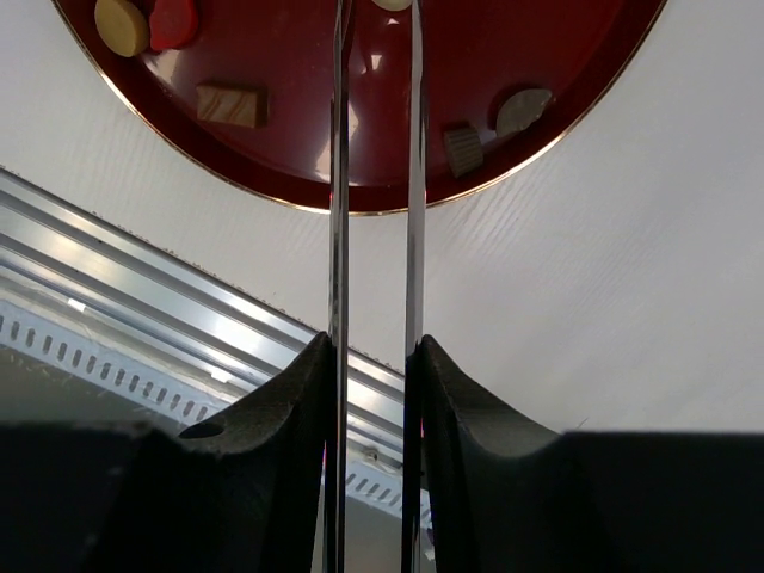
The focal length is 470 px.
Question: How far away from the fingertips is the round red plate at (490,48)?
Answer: The distance separating the round red plate from the fingertips is 181 mm.

